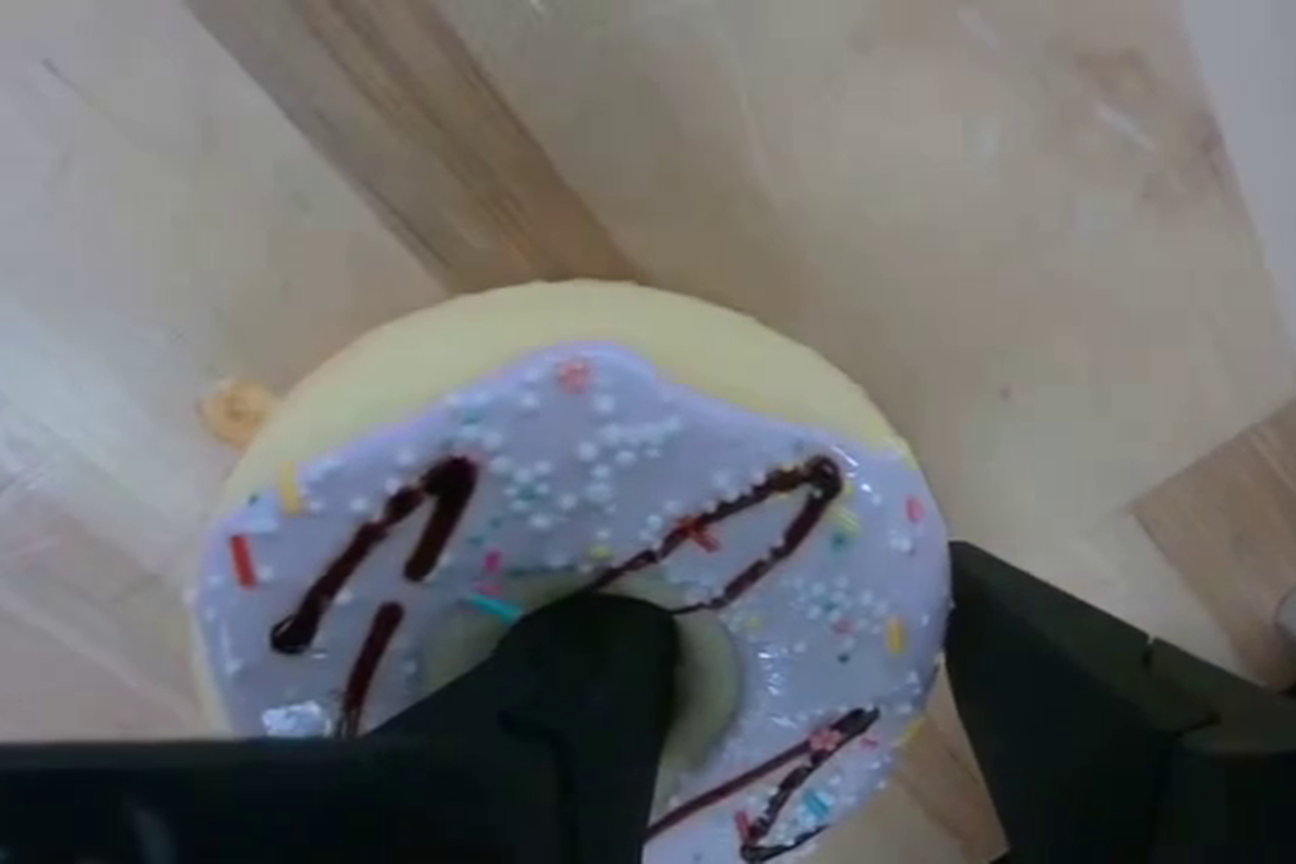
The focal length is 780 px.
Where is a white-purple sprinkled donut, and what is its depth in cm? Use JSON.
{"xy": [574, 423], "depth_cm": 7.3}
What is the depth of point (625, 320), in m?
0.077
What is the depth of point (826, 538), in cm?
8.2
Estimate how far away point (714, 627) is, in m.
0.085
